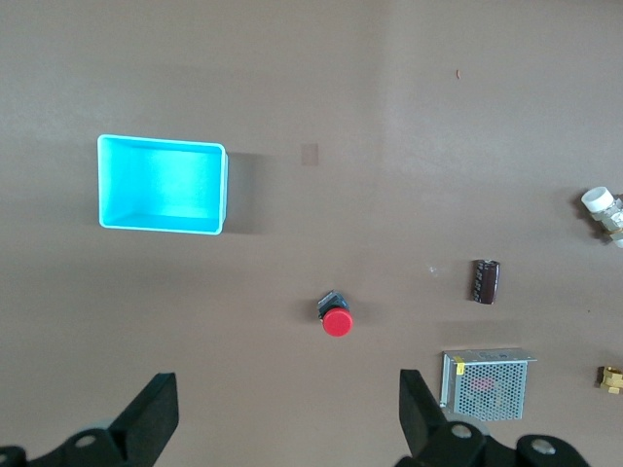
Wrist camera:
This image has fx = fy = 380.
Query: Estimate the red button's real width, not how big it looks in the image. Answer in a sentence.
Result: The real-world width of the red button is close to 1.5in.
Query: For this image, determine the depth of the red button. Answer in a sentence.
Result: Measured from the camera, the red button is 19.2in away.
